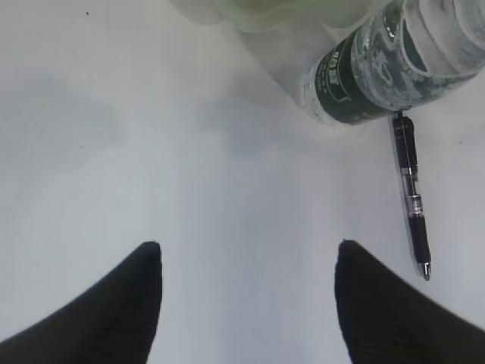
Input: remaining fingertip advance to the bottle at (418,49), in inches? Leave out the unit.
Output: 3.0
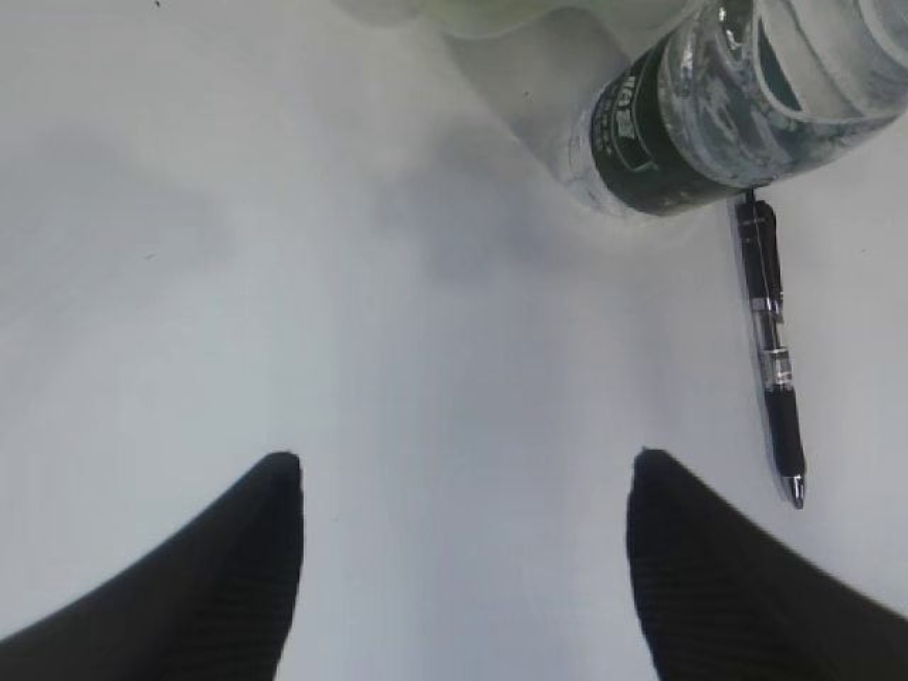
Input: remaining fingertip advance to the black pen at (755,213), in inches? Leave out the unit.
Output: 8.0
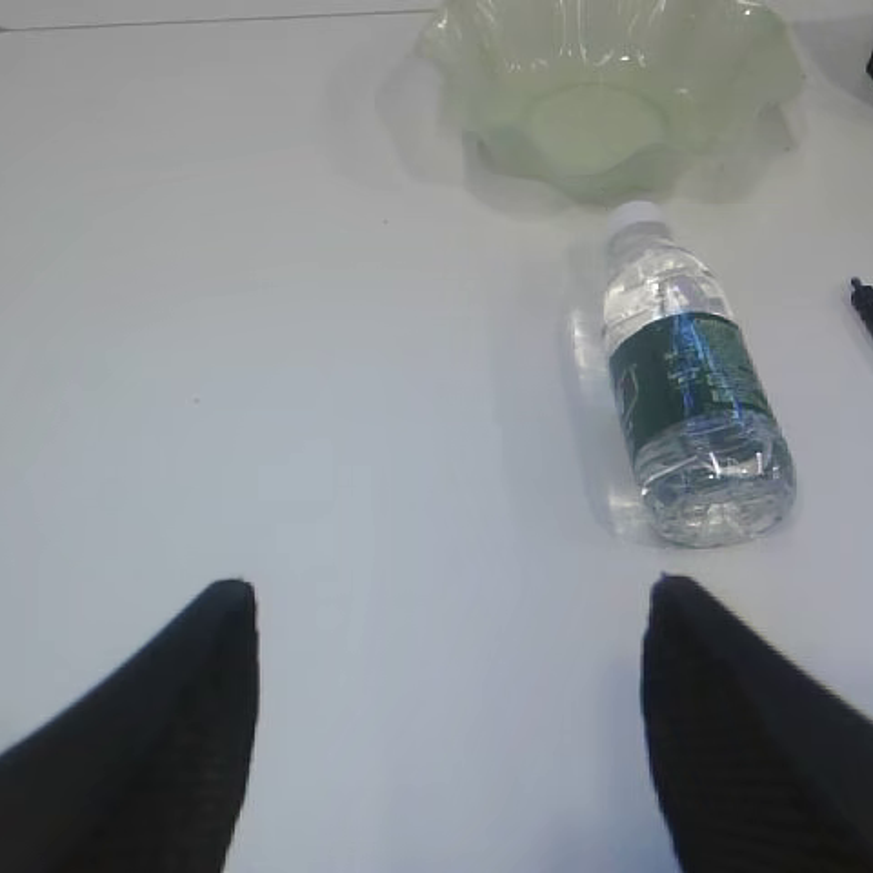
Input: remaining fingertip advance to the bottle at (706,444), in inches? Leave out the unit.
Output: 8.5
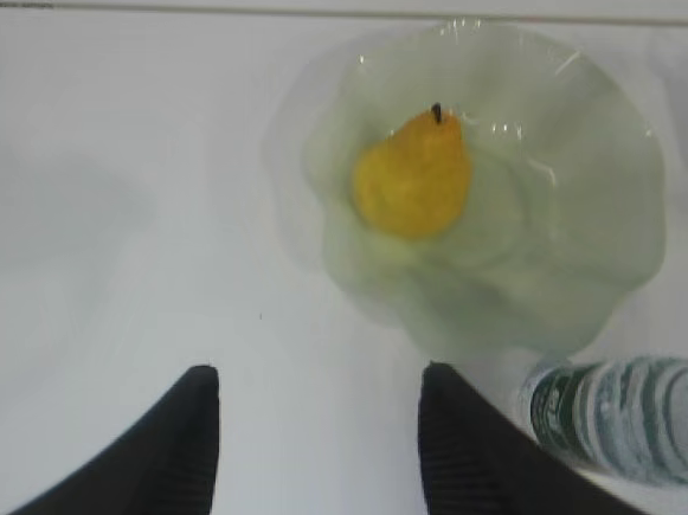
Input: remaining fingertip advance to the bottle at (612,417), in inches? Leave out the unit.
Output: 4.3
